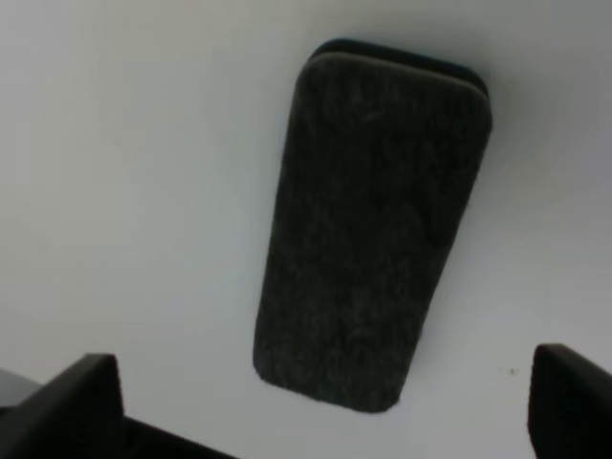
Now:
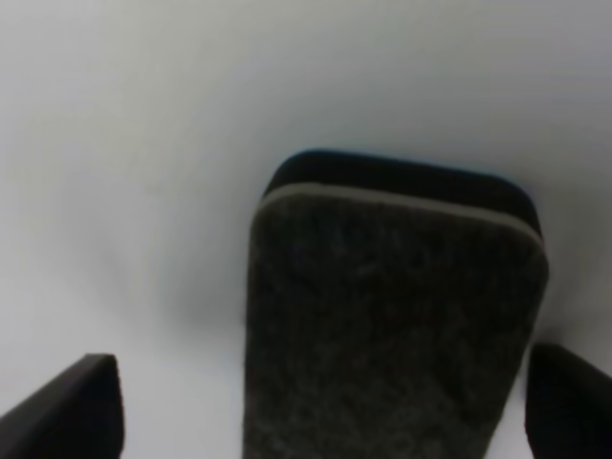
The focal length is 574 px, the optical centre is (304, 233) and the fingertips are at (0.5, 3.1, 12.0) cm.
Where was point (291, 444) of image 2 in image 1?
[302, 266]
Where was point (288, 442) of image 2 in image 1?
[300, 264]
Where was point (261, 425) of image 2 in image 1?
[282, 248]
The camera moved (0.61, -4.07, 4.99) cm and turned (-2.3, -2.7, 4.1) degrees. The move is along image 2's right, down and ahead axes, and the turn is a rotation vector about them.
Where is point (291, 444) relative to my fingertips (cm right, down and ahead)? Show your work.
In image 1: (302, 266)
Lens distortion: small
With the camera's turn undone = (302, 266) rotated by (2.3, 2.7, -4.1) degrees = (331, 242)
Parallax in y = 242 − 444 = -202 px
Pixels from centre = 242 − 233 = 9 px
Depth = (focal length × move down − pixels from centre × move ahead) / parallax = (574 × (-4.07) − 9 × 4.99) / (-202) = (-2336.18 − 44.91) / (-202) = -2381.09 / (-202) = 11.8 cm
Right of the camera = (x − centre x) × depth / focal length = (291 − 304) × 11.8 / 574 = -0.3 cm
Down from the camera = (y − centre y) × depth / focal length = (444 − 233) × 11.8 / 574 = 4.3 cm
From the fingertips = (right, down, depth) − fingertips = (-0.3, 4.3, 11.8) − (0.5, 3.1, 12.0) = (-0.8, 1.2, -0.2) cm
Would the fingertips close on that exact spot? maybe
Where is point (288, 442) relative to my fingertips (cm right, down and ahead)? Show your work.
In image 1: (300, 264)
Lens distortion: small
With the camera's turn undone = (300, 264) rotated by (2.3, 2.7, -4.1) degrees = (328, 240)
Parallax in y = 240 − 442 = -202 px
Pixels from centre = 240 − 233 = 7 px
Depth = (focal length × move down − pixels from centre × move ahead) / parallax = (574 × (-4.07) − 7 × 4.99) / (-202) = (-2336.18 − 34.93) / (-202) = -2371.11 / (-202) = 11.7 cm
Right of the camera = (x − centre x) × depth / focal length = (288 − 304) × 11.7 / 574 = -0.3 cm
Down from the camera = (y − centre y) × depth / focal length = (442 − 233) × 11.7 / 574 = 4.3 cm
From the fingertips = (right, down, depth) − fingertips = (-0.3, 4.3, 11.7) − (0.5, 3.1, 12.0) = (-0.8, 1.2, -0.3) cm
Would the fingertips close on that exact spot? yes
